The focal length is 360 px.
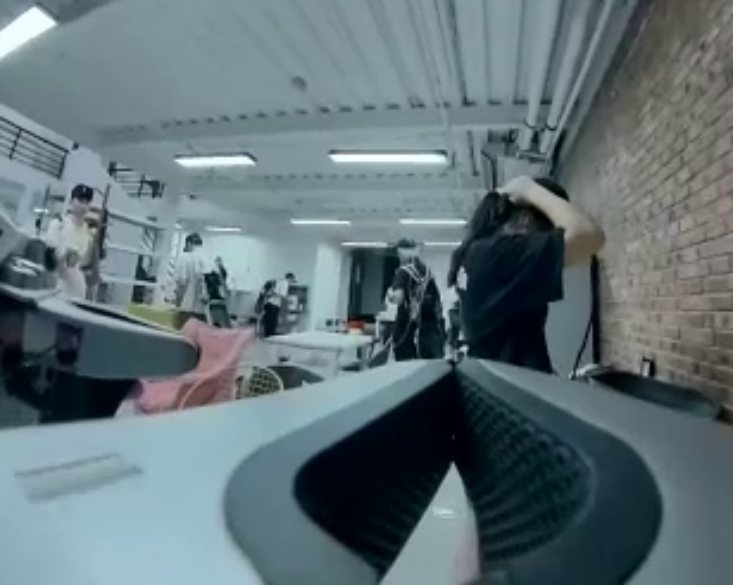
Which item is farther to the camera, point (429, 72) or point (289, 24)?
point (429, 72)

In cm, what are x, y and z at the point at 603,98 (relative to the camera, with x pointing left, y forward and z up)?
(-130.8, 150.9, 103.8)

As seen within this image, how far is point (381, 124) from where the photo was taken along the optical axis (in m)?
2.820

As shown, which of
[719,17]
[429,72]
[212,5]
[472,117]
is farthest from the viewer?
[472,117]

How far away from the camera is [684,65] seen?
712 mm

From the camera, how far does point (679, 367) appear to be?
103.8 cm

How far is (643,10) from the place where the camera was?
0.865 metres

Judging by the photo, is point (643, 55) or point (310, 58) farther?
point (310, 58)

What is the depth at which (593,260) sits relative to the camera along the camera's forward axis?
191.5 cm

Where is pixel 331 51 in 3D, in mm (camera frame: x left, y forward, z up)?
(309, 2108, 1595)

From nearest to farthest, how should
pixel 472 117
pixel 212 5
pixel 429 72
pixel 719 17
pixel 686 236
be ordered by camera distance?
1. pixel 719 17
2. pixel 686 236
3. pixel 212 5
4. pixel 429 72
5. pixel 472 117

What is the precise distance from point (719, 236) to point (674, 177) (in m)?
0.340

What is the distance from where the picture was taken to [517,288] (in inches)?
29.65

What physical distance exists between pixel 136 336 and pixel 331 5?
219.8 cm

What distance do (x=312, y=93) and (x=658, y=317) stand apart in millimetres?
2858

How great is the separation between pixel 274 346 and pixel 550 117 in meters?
2.552

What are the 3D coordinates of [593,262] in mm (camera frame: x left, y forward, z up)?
(-1361, 1916, 119)

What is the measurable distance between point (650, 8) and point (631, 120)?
520mm

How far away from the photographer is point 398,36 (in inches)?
73.60

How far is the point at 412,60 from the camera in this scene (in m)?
2.093

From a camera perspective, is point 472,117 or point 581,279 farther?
point 472,117

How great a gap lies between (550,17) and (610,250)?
1.288 m

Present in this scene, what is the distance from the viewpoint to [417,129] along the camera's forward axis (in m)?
2.750
